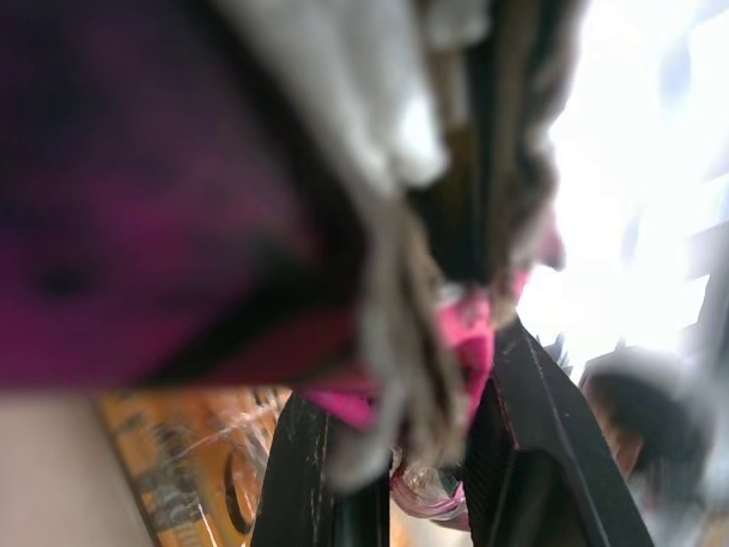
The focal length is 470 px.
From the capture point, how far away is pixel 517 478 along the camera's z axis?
0.062 meters

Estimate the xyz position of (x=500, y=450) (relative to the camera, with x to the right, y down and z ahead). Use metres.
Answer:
(0.018, 0.023, 0.062)

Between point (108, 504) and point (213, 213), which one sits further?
point (108, 504)

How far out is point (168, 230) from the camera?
0.055 m

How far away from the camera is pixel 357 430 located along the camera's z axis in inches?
2.50

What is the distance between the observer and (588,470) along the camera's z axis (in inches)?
2.26

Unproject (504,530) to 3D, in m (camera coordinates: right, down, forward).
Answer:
(0.019, 0.036, 0.065)

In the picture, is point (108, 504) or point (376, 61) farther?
point (108, 504)

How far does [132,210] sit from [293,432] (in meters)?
0.035

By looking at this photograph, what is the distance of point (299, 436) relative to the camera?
0.213ft

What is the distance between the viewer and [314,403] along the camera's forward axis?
0.214 feet

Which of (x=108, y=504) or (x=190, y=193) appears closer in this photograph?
(x=190, y=193)

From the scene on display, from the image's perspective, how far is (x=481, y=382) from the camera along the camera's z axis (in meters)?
0.065

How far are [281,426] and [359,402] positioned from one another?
0.013m

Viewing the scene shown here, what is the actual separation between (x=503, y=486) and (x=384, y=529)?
1.8 cm

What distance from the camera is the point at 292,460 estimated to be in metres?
0.063

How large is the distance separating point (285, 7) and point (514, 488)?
0.065 meters

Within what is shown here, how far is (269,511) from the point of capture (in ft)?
0.193

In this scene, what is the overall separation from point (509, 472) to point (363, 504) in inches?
0.78

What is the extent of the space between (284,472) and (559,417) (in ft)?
0.120

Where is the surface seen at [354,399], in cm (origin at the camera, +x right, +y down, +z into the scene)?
(-0.1, 1.7, 6.3)
